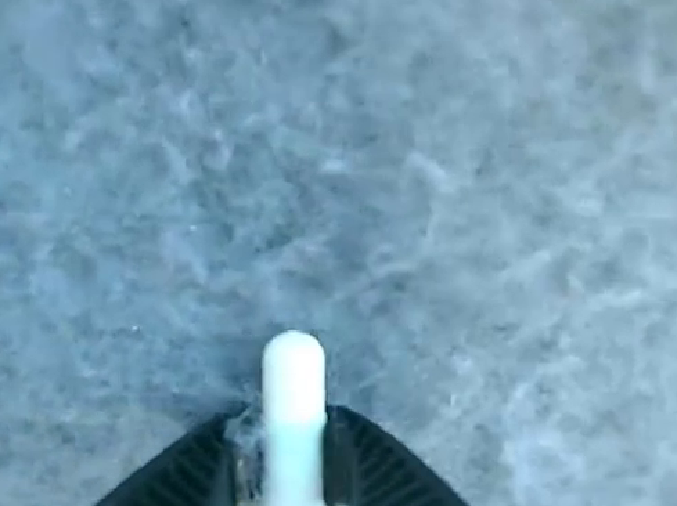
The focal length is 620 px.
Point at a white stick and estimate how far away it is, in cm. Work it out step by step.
Location: (295, 383)
Opposite edges: (263, 482), (321, 482)
Apparent size = 321 - 263 = 58 px
Real size ≈ 1.2 cm
Distance = focal length * real size / apparent size = 620 * 1.2 / 58 = 12.8 cm
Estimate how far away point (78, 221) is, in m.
0.124
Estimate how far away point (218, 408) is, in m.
0.134
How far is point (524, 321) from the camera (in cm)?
13.2
